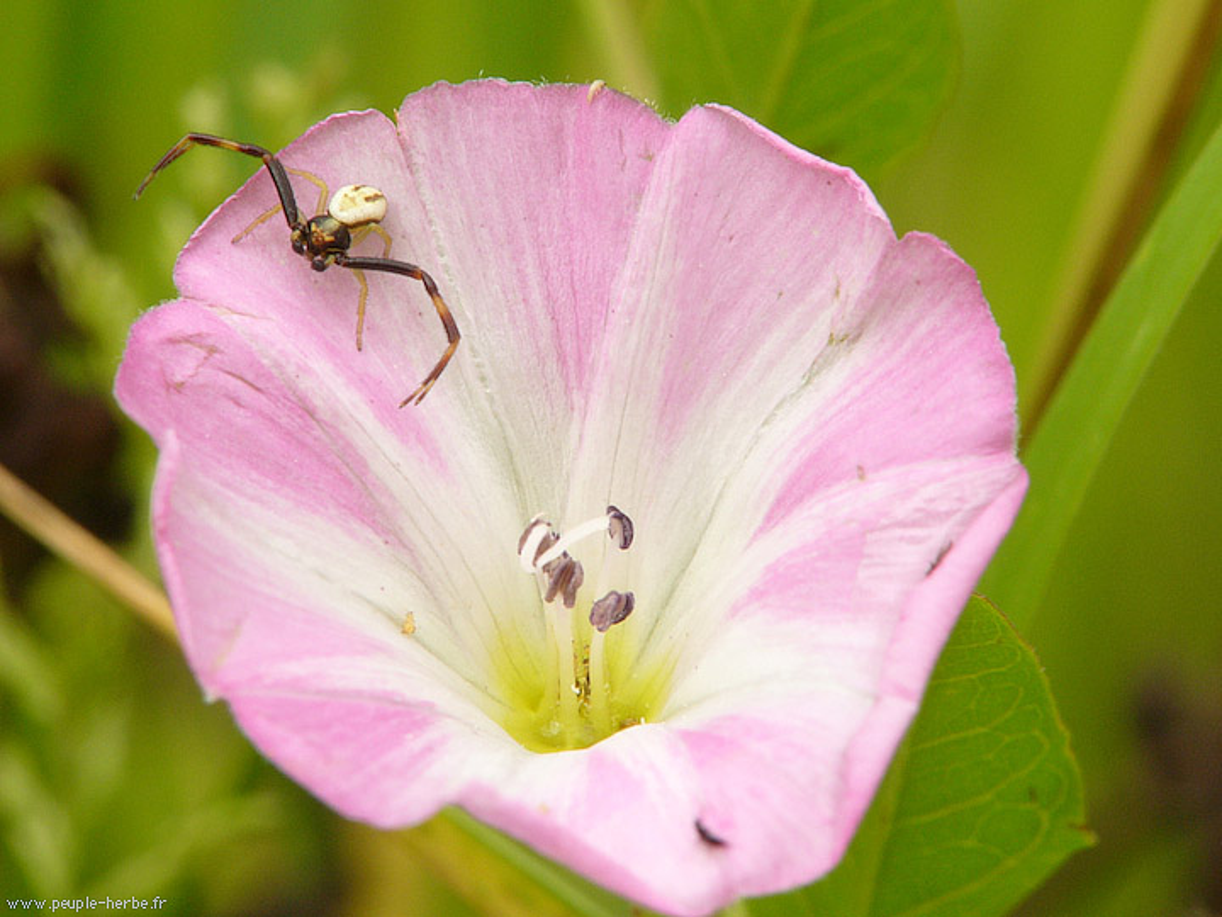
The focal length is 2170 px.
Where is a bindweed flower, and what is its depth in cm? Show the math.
Location: (579, 483)
Opposite edges: (117, 381), (973, 578)
Span in pixels = sqrt((973 - 117)^2 + (578 - 381)^2) = 878 px
Real span ≈ 2.6 cm
Distance from the camera = focal length * real span / span in pixels = 2170 * 2.6 / 878 = 6.4 cm
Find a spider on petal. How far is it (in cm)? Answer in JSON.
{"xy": [331, 236], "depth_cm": 6.3}
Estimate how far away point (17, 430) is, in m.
0.091
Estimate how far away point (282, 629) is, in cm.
5.8
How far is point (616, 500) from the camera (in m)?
0.069
